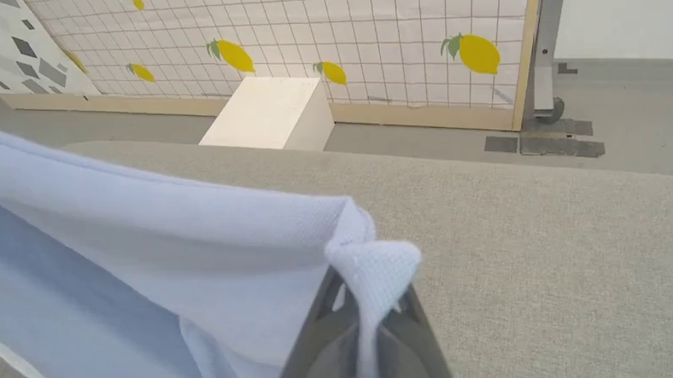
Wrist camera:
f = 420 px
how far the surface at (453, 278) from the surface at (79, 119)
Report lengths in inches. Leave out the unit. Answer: 61.2
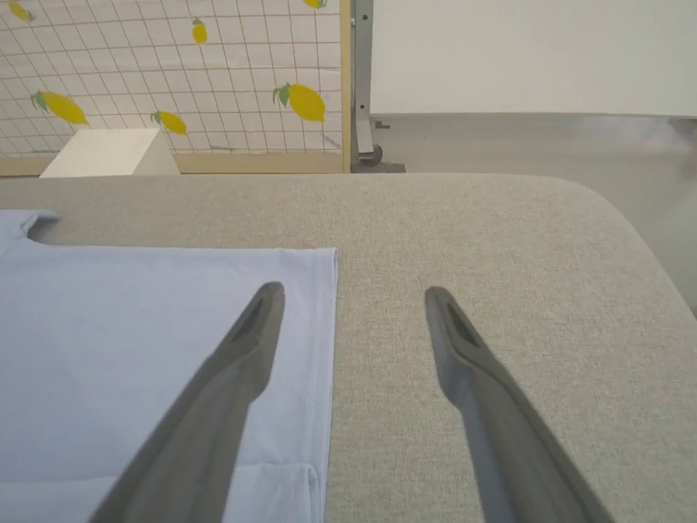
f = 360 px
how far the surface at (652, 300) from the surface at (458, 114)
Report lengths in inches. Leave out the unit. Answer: 34.3
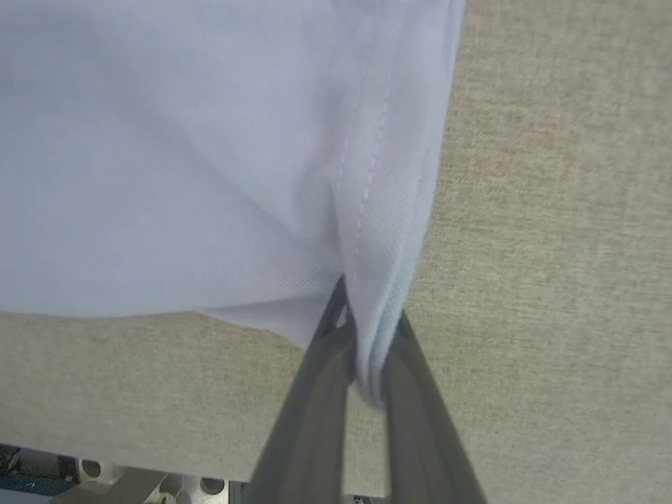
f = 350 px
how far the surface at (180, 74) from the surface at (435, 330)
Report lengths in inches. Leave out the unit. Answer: 4.2
